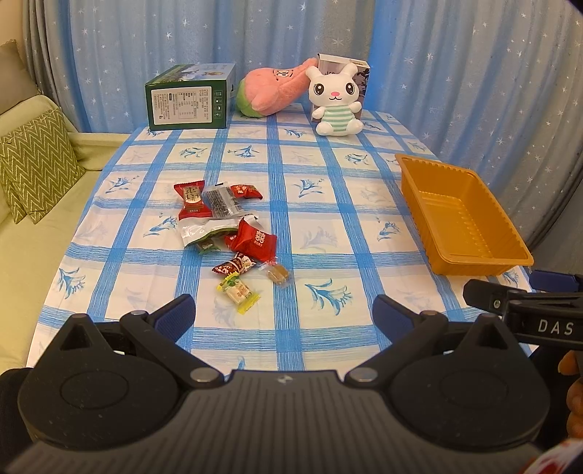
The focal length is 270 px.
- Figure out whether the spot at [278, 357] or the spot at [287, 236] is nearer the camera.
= spot at [278, 357]
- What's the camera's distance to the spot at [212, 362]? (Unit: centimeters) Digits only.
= 25.7
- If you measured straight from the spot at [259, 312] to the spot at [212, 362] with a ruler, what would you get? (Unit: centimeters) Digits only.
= 8.1
